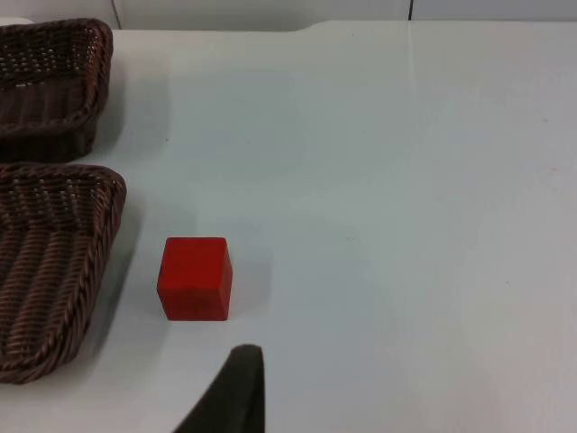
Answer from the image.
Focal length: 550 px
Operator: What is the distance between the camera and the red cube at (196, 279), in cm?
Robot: Maybe 41.6 centimetres.
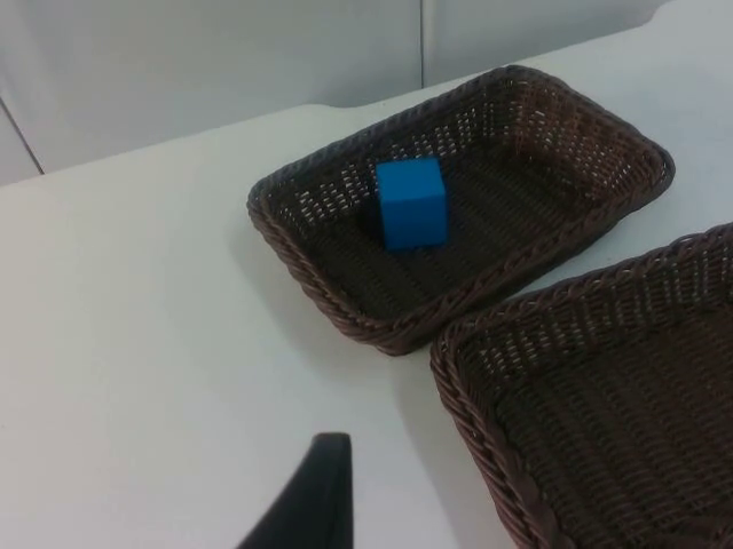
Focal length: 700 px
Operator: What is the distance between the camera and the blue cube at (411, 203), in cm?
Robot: Maybe 52.2 centimetres.
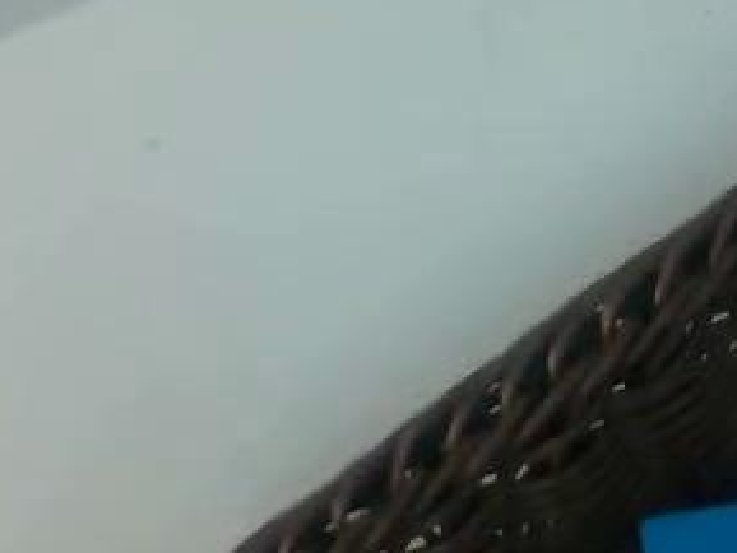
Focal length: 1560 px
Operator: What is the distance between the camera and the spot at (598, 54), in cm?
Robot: Maybe 37.0 centimetres.
